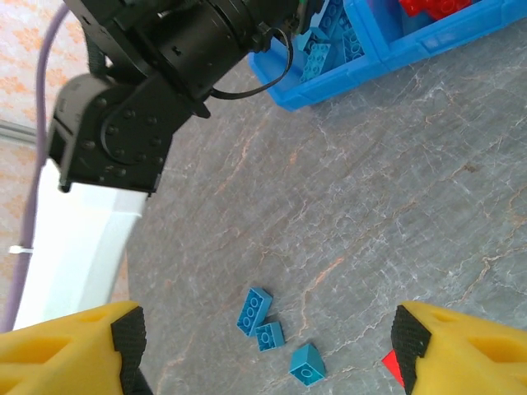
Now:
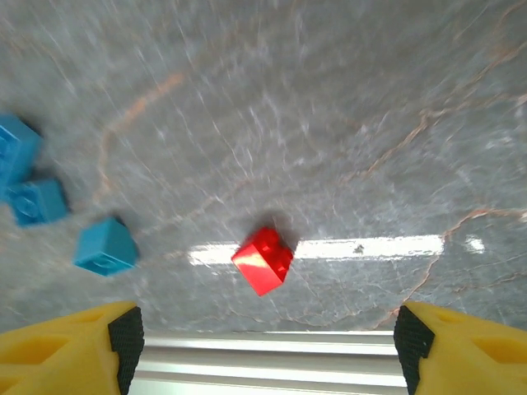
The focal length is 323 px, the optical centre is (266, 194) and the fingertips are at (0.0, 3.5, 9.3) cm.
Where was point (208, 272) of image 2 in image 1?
[372, 382]
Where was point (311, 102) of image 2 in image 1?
[415, 262]
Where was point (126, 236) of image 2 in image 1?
[318, 356]
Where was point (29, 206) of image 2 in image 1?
[266, 337]
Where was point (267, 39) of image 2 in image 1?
[383, 233]
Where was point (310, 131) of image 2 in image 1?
[418, 278]
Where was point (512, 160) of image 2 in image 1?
out of view
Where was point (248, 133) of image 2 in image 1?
[382, 284]
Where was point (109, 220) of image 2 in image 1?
[308, 345]
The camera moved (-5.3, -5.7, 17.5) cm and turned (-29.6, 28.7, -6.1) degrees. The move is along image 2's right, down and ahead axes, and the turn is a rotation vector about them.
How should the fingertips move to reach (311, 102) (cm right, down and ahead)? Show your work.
Same point in image 1: (415, 262)
Lens distortion: small
Corrected for the turn = (415, 262) rotated by (29.6, -28.7, 6.1) degrees = (243, 95)
Shift in x = 243 - 311 = -68 px
Pixels from centre = 243 - 266 = -23 px
Depth = (focal length × move right - pixels from centre × move ahead) / shift = (323 × (-5.3) - (-23) × 17.5) / (-68) = (-1711.9 - (-402.5)) / (-68) = -1309.4 / (-68) = 19.3 cm
Right of the camera = (x - centre x) × depth / focal length = (311 - 266) × 19.3 / 323 = 2.7 cm
Down from the camera = (y - centre y) × depth / focal length = (102 - 194) × 19.3 / 323 = -5.5 cm
Offset = (right, down, depth) - fingertips = (2.7, -5.5, 19.3) - (0.0, 3.5, 9.3) = (2.7, -9.0, 10.0) cm
Between the fingers? no
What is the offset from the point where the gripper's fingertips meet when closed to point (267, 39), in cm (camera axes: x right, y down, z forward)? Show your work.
Same point in image 1: (383, 233)
Lens distortion: small
Corrected for the turn = (383, 233) rotated by (29.6, -28.7, 6.1) degrees = (219, 62)
Shift in x = 219 - 267 = -48 px
Pixels from centre = 219 - 266 = -47 px
Depth = (focal length × move right - pixels from centre × move ahead) / shift = (323 × (-5.3) - (-47) × 17.5) / (-48) = (-1711.9 - (-822.5)) / (-48) = -889.4 / (-48) = 18.5 cm
Right of the camera = (x - centre x) × depth / focal length = (267 - 266) × 18.5 / 323 = 0.1 cm
Down from the camera = (y - centre y) × depth / focal length = (39 - 194) × 18.5 / 323 = -8.9 cm
Offset = (right, down, depth) - fingertips = (0.1, -8.9, 18.5) - (0.0, 3.5, 9.3) = (0.1, -12.4, 9.2) cm
Between the fingers? no
